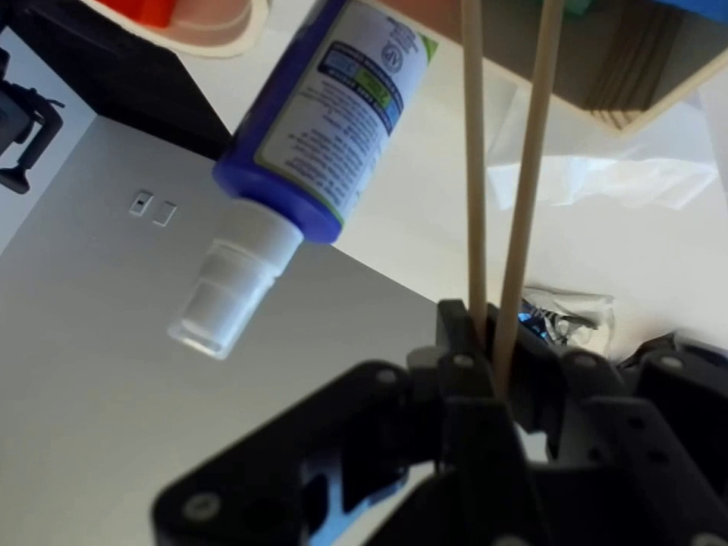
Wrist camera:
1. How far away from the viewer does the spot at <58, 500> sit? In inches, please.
106.5 inches
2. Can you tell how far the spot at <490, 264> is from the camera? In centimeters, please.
53.4 centimeters
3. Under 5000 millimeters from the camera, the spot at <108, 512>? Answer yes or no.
yes
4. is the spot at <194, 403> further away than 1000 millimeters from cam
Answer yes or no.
yes
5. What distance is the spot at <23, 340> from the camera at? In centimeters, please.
295.7 centimeters
